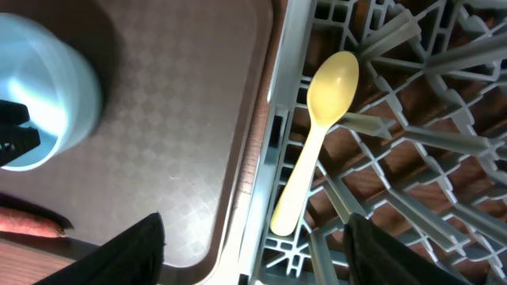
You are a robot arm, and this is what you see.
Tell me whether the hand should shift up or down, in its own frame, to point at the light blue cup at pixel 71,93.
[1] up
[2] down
1
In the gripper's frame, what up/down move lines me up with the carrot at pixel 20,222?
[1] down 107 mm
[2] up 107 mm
1
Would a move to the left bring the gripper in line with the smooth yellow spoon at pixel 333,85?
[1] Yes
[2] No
2
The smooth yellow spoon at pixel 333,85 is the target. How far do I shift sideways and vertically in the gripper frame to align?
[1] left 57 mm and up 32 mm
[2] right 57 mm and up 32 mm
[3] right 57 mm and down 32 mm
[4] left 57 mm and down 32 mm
2
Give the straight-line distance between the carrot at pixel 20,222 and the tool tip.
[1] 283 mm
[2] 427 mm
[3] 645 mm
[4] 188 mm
1
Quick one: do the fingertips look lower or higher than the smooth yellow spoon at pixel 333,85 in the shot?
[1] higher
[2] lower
2
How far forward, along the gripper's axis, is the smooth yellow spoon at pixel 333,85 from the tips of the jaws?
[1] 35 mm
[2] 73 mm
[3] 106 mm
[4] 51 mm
3
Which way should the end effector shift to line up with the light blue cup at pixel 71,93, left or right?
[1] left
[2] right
1
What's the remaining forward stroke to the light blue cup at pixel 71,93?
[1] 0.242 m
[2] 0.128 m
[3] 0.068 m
2
